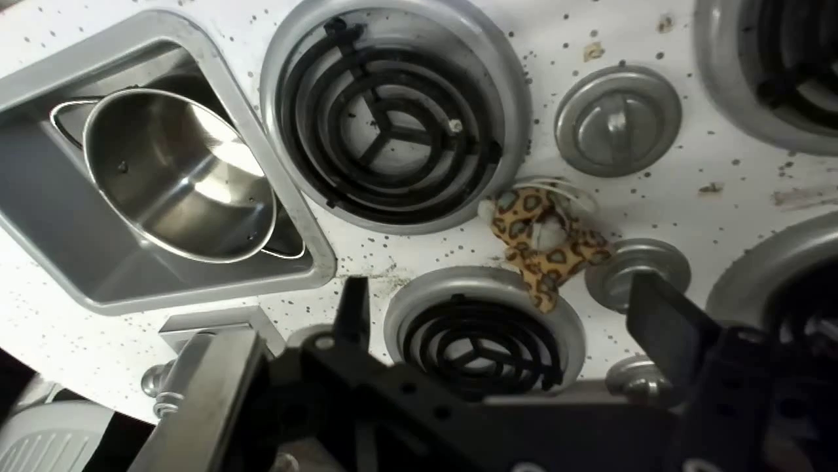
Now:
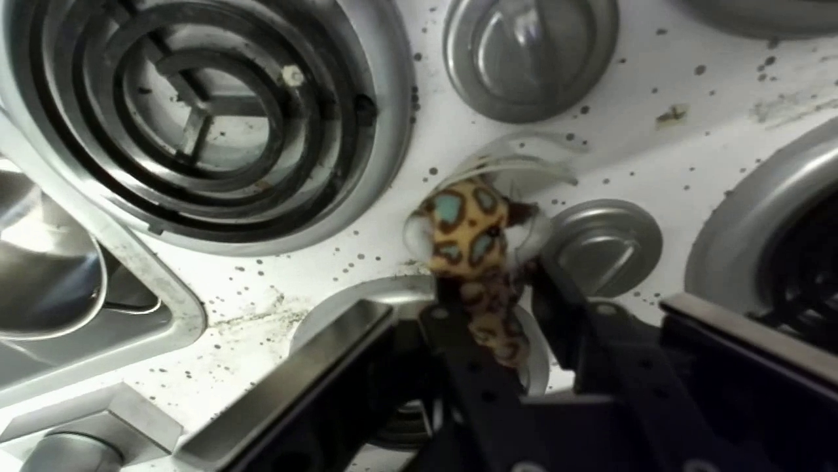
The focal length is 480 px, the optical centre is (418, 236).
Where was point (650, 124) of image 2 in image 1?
[694, 192]
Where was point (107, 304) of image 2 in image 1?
[265, 246]
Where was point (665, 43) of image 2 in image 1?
[712, 140]
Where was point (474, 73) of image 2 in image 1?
[573, 140]
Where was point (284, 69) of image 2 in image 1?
[451, 121]
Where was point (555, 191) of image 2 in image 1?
[615, 226]
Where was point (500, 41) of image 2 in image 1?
[596, 125]
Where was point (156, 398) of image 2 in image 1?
[278, 322]
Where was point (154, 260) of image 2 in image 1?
[314, 223]
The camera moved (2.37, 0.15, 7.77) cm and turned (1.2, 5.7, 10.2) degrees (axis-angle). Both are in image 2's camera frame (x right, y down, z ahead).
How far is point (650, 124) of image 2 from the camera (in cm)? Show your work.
Match in image 1: (694, 192)
Lens distortion: small
Without the rotation = (694, 192) rotated by (-1.2, -5.7, -10.2) degrees = (623, 162)
Disparity in y = 162 - 124 = 38 px
Pixels from centre = 162 - 236 = -74 px
Depth = (focal length * move down - pixels from centre * move ahead) / disparity = (480 * 0.15 - (-74) * 7.77) / 38 = (72 - (-574.98)) / 38 = 646.98 / 38 = 17.0 cm
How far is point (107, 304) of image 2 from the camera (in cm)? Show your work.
Match in image 1: (265, 246)
Lens distortion: small
Without the rotation = (265, 246) rotated by (-1.2, -5.7, -10.2) degrees = (216, 289)
Disparity in x = 216 - 107 = 109 px
Pixels from centre = 216 - 418 = -202 px
Depth = (focal length * move right - pixels from centre * move ahead) / disparity = (480 * 2.37 - (-202) * 7.77) / 109 = (1137.6 - (-1569.54)) / 109 = 2707.14 / 109 = 24.8 cm
